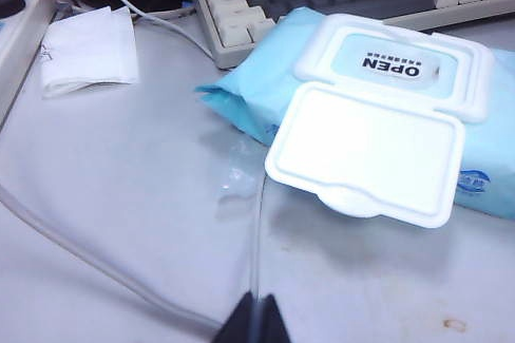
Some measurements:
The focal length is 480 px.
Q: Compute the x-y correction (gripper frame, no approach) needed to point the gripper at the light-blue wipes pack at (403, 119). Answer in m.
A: Move 0.057 m to the right and 0.041 m down.
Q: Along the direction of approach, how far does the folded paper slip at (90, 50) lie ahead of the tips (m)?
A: 0.261 m more.
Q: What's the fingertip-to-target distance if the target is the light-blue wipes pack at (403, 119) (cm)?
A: It's 16.0 cm.
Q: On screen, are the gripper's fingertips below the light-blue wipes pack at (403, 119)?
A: Yes.
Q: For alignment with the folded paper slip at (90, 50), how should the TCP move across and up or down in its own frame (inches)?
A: To center the folded paper slip at (90, 50) on the tool axis, the gripper moves 5.9 in to the left and 2.0 in down.
